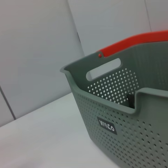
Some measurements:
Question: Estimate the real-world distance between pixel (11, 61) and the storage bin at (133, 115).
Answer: Around 25.2in.

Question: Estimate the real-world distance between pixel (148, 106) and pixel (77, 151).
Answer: Around 12.4in.

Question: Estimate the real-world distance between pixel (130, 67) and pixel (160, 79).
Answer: Around 3.2in.

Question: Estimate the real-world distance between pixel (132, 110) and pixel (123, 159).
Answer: Around 5.4in.

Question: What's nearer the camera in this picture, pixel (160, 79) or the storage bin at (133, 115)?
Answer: The storage bin at (133, 115) sits closer.

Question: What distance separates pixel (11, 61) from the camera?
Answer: It's roughly 31.9in from the lens.

